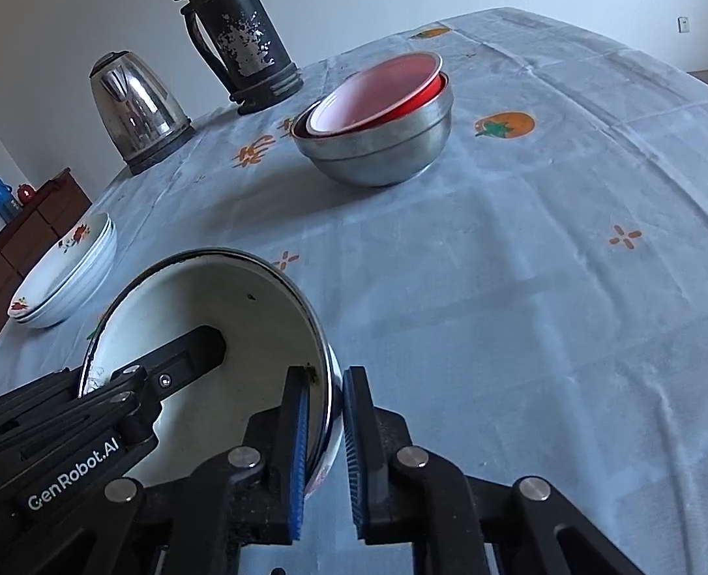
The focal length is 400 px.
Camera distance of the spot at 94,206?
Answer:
around 66.3 centimetres
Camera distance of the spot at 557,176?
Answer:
around 23.6 centimetres
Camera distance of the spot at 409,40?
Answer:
around 65.1 centimetres
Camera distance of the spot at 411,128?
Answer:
around 24.3 centimetres
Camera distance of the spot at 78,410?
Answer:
around 9.4 centimetres
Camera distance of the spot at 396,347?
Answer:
around 19.3 centimetres
